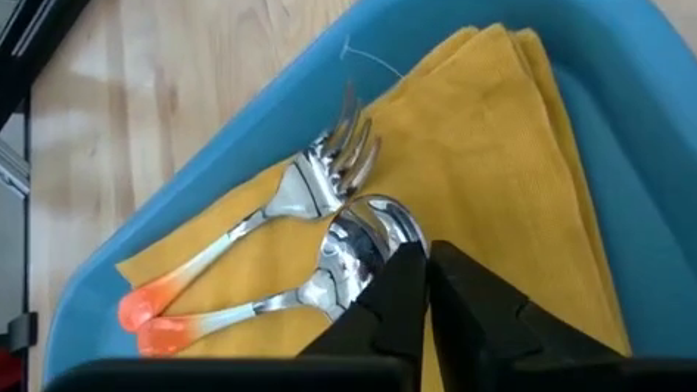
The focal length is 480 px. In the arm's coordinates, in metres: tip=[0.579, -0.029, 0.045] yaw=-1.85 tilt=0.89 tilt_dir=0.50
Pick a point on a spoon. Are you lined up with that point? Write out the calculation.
Spoon: at (351, 248)
Going straight down, the gripper lands at: (493, 265)
Error right in the image ≈ -0.030 m
Error up in the image ≈ 0.005 m
Image right, in the arm's axes = (cos(yaw), sin(yaw)) = (cos(-1.85), sin(-1.85)) = (-0.276, -0.961)
Image up, in the arm's axes = (-sin(yaw), cos(yaw)) = (0.961, -0.276)
Move = error right × image right + error up × image up = -0.030 × (-0.276, -0.961) + 0.005 × (0.961, -0.276) = (0.013, 0.027) m
New position = tip + move = (0.579, -0.029) + (0.013, 0.027) = (0.592, -0.002) m
Distance to move = √(0.013² + 0.027²) = 0.030 m
Lined up (within 0.02 m)? 0.030 ≥ 0.02, so no
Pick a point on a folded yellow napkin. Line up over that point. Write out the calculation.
Folded yellow napkin: at (494, 176)
Going straight down, the gripper lands at: (493, 265)
Error right in the image ≈ 0.012 m
Error up in the image ≈ 0.020 m
Image right, in the arm's axes = (cos(yaw), sin(yaw)) = (cos(-1.85), sin(-1.85)) = (-0.276, -0.961)
Image up, in the arm's axes = (-sin(yaw), cos(yaw)) = (0.961, -0.276)
Move = error right × image right + error up × image up = 0.012 × (-0.276, -0.961) + 0.020 × (0.961, -0.276) = (0.016, -0.017) m
New position = tip + move = (0.579, -0.029) + (0.016, -0.017) = (0.595, -0.046) m
Distance to move = √(0.016² + (-0.017)²) = 0.023 m
Already lined up (within 0.02 m)? 0.023 ≥ 0.02, so no
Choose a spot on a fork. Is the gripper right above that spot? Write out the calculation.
Fork: at (323, 162)
Going straight down, the gripper lands at: (493, 265)
Error right in the image ≈ -0.048 m
Error up in the image ≈ 0.034 m
Image right, in the arm's axes = (cos(yaw), sin(yaw)) = (cos(-1.85), sin(-1.85)) = (-0.276, -0.961)
Image up, in the arm's axes = (-sin(yaw), cos(yaw)) = (0.961, -0.276)
Move = error right × image right + error up × image up = -0.048 × (-0.276, -0.961) + 0.034 × (0.961, -0.276) = (0.046, 0.037) m
New position = tip + move = (0.579, -0.029) + (0.046, 0.037) = (0.625, 0.008) m
Distance to move = √(0.046² + 0.037²) = 0.059 m
Lined up (within 0.02 m)? 0.059 ≥ 0.02, so no
